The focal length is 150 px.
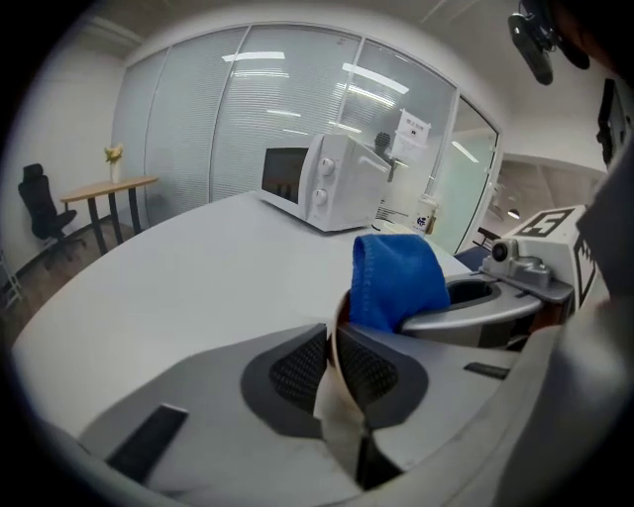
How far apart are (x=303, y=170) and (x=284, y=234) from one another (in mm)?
174

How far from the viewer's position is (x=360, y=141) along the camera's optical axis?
3.516 feet

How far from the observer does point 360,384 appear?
7.1cm

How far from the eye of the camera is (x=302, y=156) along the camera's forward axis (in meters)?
0.381

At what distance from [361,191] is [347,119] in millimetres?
1065

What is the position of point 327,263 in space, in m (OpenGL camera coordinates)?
(0.003, -0.027, -0.276)

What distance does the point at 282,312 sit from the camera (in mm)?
160

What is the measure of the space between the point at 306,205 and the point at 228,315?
32.5 centimetres

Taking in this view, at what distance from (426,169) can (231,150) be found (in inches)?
71.49

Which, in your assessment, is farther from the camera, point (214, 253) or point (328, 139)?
point (328, 139)

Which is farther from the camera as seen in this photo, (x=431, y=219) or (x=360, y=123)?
(x=360, y=123)

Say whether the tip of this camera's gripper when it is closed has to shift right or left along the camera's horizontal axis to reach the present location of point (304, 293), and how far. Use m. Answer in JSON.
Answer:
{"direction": "left", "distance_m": 0.036}

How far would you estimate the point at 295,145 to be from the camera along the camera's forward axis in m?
0.388

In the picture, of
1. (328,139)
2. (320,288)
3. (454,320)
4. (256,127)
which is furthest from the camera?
(256,127)

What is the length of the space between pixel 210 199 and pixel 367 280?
167.0 centimetres

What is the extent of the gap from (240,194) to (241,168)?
2.377 feet

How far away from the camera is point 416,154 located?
1130 mm

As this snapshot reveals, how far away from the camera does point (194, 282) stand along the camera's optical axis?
156 mm

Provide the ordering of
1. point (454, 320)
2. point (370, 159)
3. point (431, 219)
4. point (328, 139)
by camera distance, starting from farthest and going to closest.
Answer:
point (431, 219) > point (370, 159) > point (328, 139) > point (454, 320)

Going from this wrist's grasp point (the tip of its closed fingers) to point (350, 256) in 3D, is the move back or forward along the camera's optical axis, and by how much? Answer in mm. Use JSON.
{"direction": "forward", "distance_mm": 212}

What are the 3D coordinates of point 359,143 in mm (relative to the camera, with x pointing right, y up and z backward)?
(80, 257, -311)

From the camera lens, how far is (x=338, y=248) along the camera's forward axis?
34.8cm

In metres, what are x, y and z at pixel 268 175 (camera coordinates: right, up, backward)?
(-0.215, 0.280, -0.511)

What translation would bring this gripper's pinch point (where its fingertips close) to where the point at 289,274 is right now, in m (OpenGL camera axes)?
(-0.063, 0.015, -0.113)

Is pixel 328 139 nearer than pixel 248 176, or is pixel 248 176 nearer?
pixel 328 139

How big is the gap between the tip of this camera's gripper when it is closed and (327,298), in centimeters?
8.8

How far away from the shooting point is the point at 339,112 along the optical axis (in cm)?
95.3
